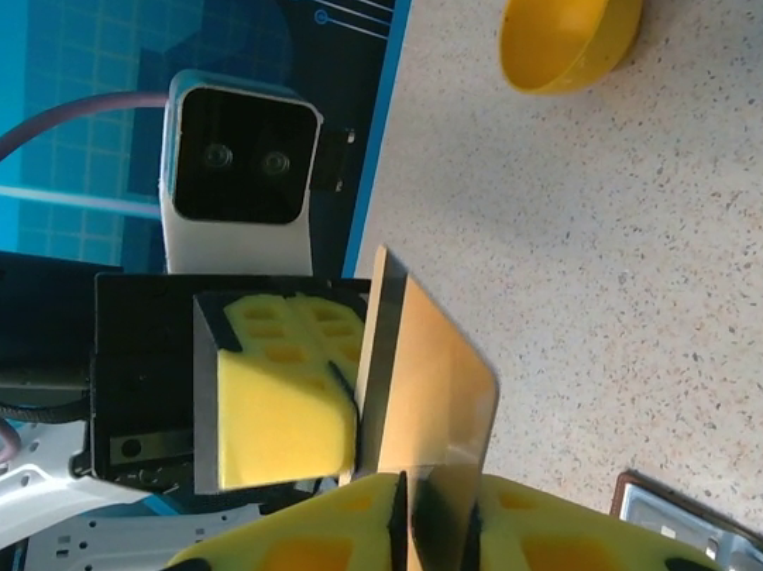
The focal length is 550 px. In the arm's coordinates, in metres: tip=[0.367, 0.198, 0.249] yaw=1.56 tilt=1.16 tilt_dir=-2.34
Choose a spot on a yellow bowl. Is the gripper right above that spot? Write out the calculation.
Yellow bowl: pixel (574, 6)
Spot straight below the gripper: (433, 499)
Offset right in the picture: about -0.153 m (as if seen from straight overhead; perspective puts the point's pixel right of the landing spot)
Offset up in the picture: about 0.304 m
Picture right, in the arm's axes = (cos(yaw), sin(yaw)) = (cos(1.56), sin(1.56)) = (0.011, 1.000)
Picture up, in the arm's axes = (-sin(yaw), cos(yaw)) = (-1.000, 0.011)
Move = offset right * picture right + offset up * picture up = -0.153 * (0.011, 1.000) + 0.304 * (-1.000, 0.011) = (-0.306, -0.150) m
Target = tip + move = (0.367, 0.198) + (-0.306, -0.150) = (0.061, 0.048) m
Length of the move = sqrt((-0.306)^2 + (-0.150)^2) = 0.341 m
Lined up (within 0.02 m)? 0.341 >= 0.02, so no
